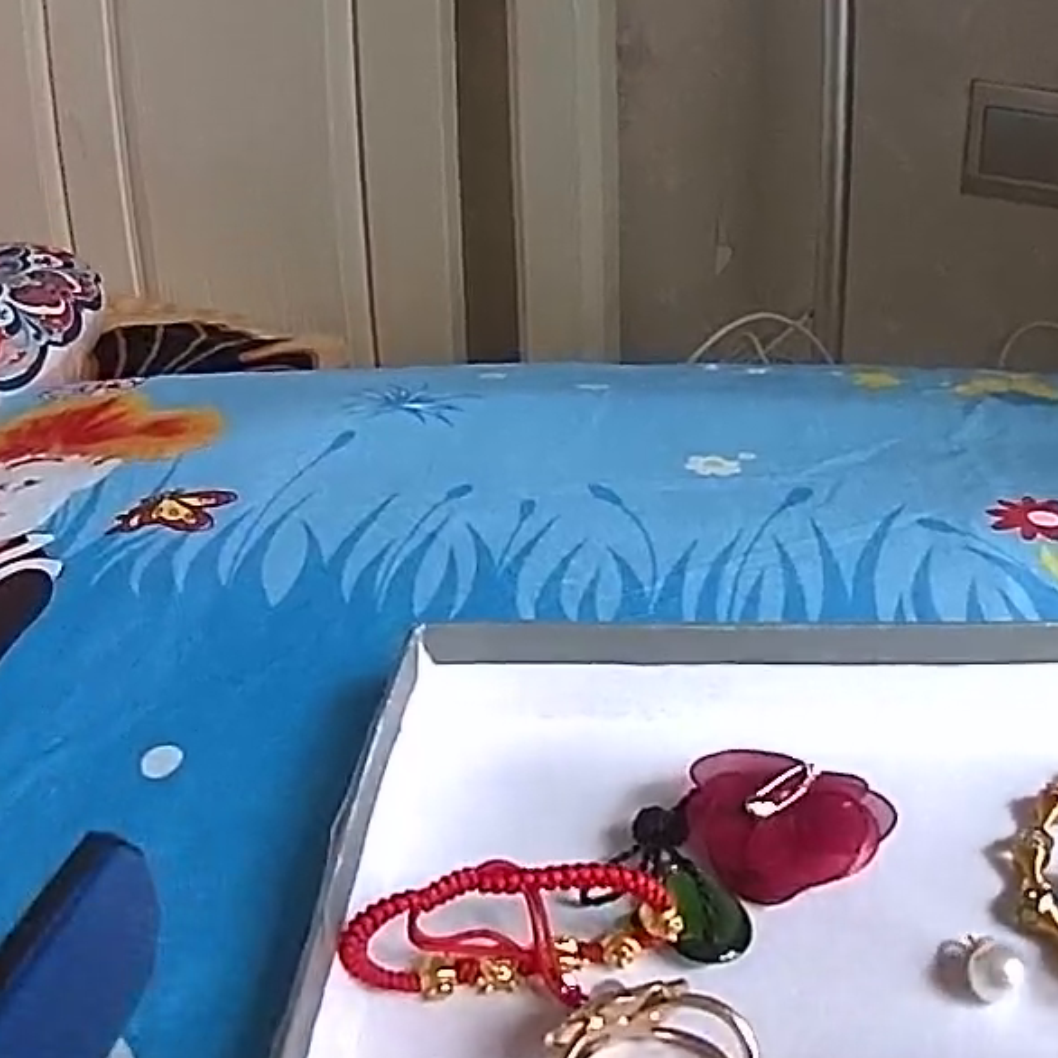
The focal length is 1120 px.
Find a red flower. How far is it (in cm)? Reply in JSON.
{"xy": [775, 822], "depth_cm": 24.7}
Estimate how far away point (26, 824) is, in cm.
26.8
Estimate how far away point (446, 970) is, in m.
0.23
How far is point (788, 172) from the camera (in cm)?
80.2
